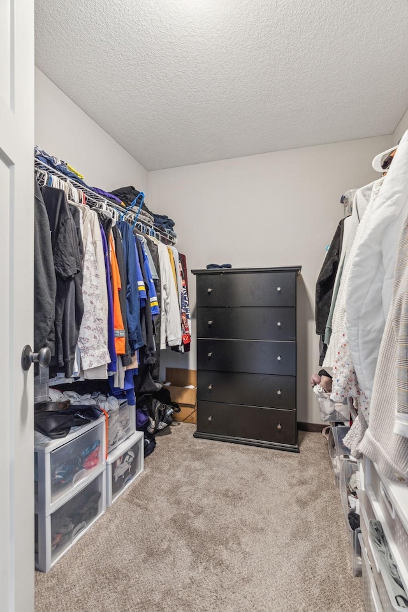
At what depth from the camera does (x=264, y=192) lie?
9.39 ft

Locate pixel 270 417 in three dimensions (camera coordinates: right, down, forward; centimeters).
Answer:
(52, 87, 236)

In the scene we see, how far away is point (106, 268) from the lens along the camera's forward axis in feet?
5.34

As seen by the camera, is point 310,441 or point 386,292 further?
point 310,441

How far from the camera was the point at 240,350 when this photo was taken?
2443 millimetres

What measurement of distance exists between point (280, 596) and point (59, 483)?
3.33ft

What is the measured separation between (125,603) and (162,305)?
62.1 inches

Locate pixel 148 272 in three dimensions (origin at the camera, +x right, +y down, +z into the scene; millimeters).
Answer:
(-367, -223, 2014)

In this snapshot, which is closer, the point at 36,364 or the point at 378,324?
the point at 378,324

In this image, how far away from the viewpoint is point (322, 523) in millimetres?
1534

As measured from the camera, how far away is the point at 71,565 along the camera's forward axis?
1279mm

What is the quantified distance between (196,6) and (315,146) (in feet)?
5.33

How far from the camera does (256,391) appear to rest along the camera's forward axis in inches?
94.7

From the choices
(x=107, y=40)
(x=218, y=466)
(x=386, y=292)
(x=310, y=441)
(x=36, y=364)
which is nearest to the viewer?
(x=386, y=292)

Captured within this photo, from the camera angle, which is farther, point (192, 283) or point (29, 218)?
point (192, 283)

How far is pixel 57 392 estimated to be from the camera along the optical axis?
1.59 meters

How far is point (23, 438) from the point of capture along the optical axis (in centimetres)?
80

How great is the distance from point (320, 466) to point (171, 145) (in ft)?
9.29

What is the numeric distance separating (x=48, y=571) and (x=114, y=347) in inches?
37.7

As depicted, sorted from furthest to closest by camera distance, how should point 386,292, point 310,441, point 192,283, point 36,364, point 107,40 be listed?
point 192,283
point 310,441
point 107,40
point 36,364
point 386,292

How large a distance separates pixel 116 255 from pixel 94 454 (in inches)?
42.9

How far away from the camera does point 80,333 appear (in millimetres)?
1450

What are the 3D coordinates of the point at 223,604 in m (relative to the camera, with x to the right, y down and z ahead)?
(0.07, 1.11, 1.12)
